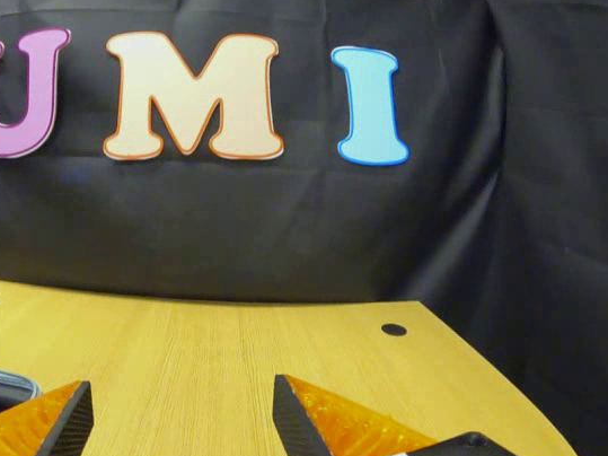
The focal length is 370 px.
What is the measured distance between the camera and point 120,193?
657 millimetres

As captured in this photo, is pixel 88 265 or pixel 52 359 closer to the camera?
pixel 52 359

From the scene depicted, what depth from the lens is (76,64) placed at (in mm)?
570

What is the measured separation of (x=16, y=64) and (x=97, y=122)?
0.26m

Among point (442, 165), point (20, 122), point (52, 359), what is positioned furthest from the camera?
point (442, 165)

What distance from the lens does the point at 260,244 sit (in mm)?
764

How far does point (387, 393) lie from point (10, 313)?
722 mm

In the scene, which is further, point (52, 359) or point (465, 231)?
point (465, 231)

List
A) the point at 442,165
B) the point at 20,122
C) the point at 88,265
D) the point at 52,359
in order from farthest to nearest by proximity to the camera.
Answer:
the point at 442,165 → the point at 88,265 → the point at 20,122 → the point at 52,359

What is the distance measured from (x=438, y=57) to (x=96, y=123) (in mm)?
870

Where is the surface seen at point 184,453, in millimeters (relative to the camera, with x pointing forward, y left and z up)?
(322, 110, -292)

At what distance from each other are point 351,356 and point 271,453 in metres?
0.29

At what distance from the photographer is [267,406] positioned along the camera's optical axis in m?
0.44

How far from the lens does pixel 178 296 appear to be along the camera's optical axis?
0.75 m

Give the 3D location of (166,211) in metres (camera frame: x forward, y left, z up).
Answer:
(0.693, 0.277, 0.038)

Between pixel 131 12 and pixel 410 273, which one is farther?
pixel 410 273

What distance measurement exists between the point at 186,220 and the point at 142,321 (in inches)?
9.82

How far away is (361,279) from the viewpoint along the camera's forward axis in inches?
33.72

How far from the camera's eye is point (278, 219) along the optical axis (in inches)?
30.06

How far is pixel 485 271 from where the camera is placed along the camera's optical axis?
100.4 centimetres

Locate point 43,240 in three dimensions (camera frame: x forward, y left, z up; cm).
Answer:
(63.0, 55.4, -3.3)

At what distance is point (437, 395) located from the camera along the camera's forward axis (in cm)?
49.5

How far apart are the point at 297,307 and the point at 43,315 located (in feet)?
1.80
